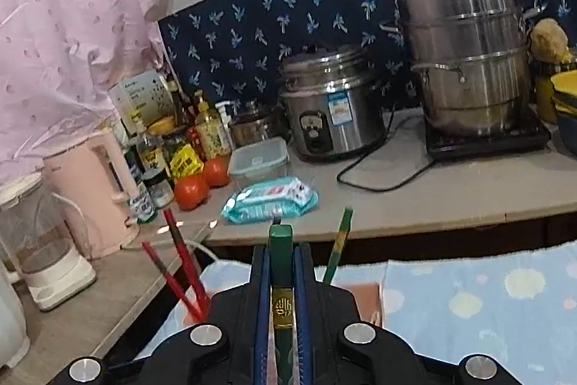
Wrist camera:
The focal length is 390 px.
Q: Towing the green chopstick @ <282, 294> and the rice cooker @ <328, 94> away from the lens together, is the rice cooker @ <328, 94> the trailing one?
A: No
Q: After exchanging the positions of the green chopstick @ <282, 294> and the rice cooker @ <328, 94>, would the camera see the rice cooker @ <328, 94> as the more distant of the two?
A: No
